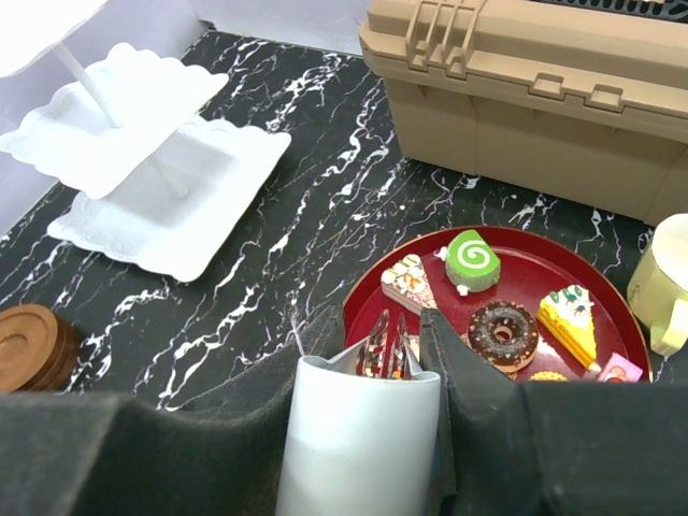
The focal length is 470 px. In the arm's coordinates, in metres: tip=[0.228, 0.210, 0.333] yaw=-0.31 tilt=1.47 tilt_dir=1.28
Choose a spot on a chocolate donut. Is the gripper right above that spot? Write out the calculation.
Chocolate donut: at (503, 333)
Going straight down, the gripper lands at: (446, 480)
Gap right in the picture: about 0.066 m
Gap up in the picture: about 0.129 m
Picture right, in the arm's axes = (cos(yaw), sin(yaw)) = (cos(-0.31), sin(-0.31)) = (0.952, -0.305)
Picture up, in the arm's axes = (-sin(yaw), cos(yaw)) = (0.305, 0.952)
Move = gap right * picture right + gap up * picture up = 0.066 * (0.952, -0.305) + 0.129 * (0.305, 0.952) = (0.102, 0.103) m
New position = tip + move = (0.228, 0.210) + (0.102, 0.103) = (0.330, 0.313) m
Distance to move = sqrt(0.102^2 + 0.103^2) = 0.145 m
Lined up (within 0.02 m)? 0.145 >= 0.02, so no
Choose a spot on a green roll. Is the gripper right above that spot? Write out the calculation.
Green roll: at (472, 260)
Going straight down, the gripper lands at: (446, 480)
Gap right in the picture: about 0.043 m
Gap up in the picture: about 0.202 m
Picture right, in the arm's axes = (cos(yaw), sin(yaw)) = (cos(-0.31), sin(-0.31)) = (0.952, -0.305)
Picture up, in the arm's axes = (-sin(yaw), cos(yaw)) = (0.305, 0.952)
Move = gap right * picture right + gap up * picture up = 0.043 * (0.952, -0.305) + 0.202 * (0.305, 0.952) = (0.103, 0.179) m
New position = tip + move = (0.228, 0.210) + (0.103, 0.179) = (0.331, 0.389) m
Distance to move = sqrt(0.103^2 + 0.179^2) = 0.207 m
Lined up (within 0.02 m)? 0.207 >= 0.02, so no
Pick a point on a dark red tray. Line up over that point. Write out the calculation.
Dark red tray: at (542, 268)
Going straight down, the gripper lands at: (446, 480)
Gap right in the picture: about 0.118 m
Gap up in the picture: about 0.207 m
Picture right, in the arm's axes = (cos(yaw), sin(yaw)) = (cos(-0.31), sin(-0.31)) = (0.952, -0.305)
Picture up, in the arm's axes = (-sin(yaw), cos(yaw)) = (0.305, 0.952)
Move = gap right * picture right + gap up * picture up = 0.118 * (0.952, -0.305) + 0.207 * (0.305, 0.952) = (0.175, 0.161) m
New position = tip + move = (0.228, 0.210) + (0.175, 0.161) = (0.403, 0.371) m
Distance to move = sqrt(0.175^2 + 0.161^2) = 0.238 m
Lined up already (within 0.02 m)? 0.238 >= 0.02, so no
